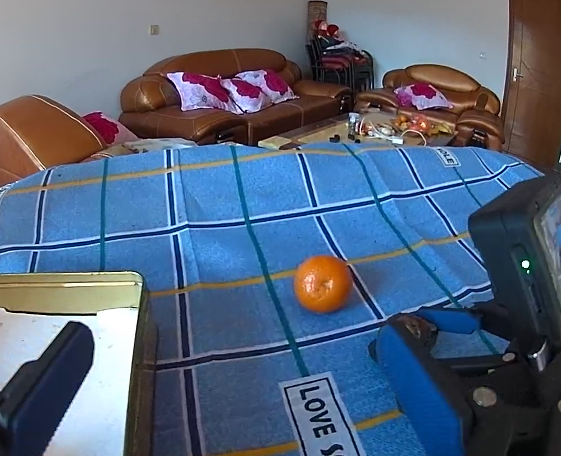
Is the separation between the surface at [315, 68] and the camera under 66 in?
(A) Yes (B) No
B

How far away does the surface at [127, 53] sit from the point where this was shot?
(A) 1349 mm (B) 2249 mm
B

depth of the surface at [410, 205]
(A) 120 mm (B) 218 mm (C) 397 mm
C

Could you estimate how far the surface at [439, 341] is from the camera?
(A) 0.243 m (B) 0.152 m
A

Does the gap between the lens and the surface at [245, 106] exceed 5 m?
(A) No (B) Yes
A

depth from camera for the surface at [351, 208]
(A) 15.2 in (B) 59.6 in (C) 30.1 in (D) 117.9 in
A

